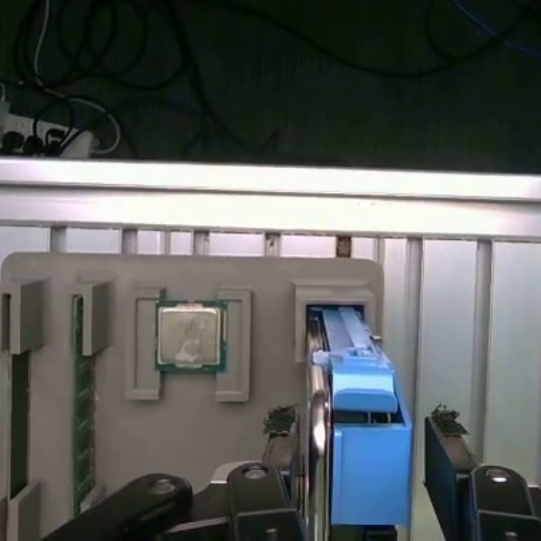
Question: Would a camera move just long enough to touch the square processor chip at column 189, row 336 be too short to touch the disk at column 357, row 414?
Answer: no

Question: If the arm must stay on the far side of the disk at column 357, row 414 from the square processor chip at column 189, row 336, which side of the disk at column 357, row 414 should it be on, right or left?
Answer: right

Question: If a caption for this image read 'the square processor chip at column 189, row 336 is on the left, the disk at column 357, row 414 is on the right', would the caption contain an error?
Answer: no

